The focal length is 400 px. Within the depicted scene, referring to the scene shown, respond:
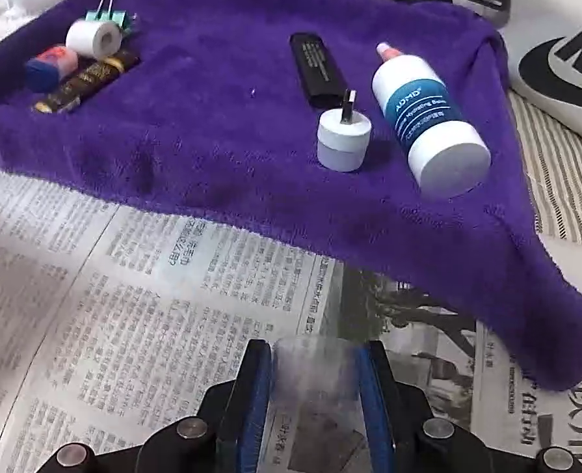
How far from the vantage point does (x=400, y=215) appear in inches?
5.10

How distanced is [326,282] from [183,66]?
171 millimetres

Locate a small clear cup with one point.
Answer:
(315, 380)

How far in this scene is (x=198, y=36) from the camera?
26.1 cm

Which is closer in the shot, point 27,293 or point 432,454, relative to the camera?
point 432,454

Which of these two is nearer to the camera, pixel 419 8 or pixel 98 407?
pixel 98 407

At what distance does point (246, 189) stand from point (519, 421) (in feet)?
0.43

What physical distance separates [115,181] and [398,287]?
4.90 inches

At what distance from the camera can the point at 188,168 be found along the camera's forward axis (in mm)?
141

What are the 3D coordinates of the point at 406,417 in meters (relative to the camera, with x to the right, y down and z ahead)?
(0.024, 0.037, 0.074)

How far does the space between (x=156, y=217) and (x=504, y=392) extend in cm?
15.7

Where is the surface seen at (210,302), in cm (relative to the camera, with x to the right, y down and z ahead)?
(-3.0, 2.4, 14.3)

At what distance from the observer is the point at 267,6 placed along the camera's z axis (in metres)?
0.27

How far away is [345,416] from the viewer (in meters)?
0.12

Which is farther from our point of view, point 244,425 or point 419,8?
point 419,8

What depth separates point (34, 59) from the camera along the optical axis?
0.21 meters

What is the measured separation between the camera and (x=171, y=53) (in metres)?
0.24

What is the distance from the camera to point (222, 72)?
9.05 inches
